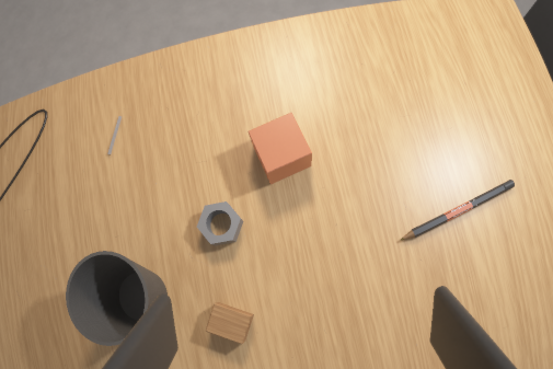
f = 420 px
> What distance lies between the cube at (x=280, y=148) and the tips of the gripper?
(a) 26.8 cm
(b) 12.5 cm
a
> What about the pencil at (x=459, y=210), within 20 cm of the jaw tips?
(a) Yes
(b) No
b
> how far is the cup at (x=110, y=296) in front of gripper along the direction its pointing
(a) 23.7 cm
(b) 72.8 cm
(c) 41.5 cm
a
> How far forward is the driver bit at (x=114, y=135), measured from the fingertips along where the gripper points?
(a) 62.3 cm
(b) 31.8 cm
b
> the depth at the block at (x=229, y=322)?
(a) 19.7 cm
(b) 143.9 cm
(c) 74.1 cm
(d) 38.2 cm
d
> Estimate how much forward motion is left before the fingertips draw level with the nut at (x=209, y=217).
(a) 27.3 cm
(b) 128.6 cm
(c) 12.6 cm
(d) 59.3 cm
a
